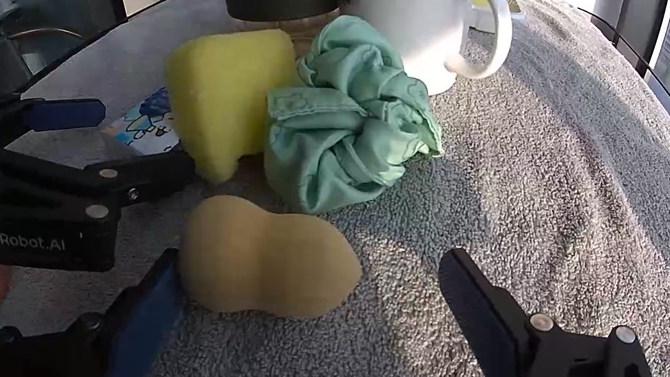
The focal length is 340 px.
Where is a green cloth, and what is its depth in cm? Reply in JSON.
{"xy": [340, 141], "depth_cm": 12.6}
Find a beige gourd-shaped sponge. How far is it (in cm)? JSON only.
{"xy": [243, 255], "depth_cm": 9.4}
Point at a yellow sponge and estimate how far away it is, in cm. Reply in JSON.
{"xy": [218, 78], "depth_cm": 12.8}
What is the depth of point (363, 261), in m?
0.127
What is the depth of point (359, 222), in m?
0.141
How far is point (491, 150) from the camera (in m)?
0.168
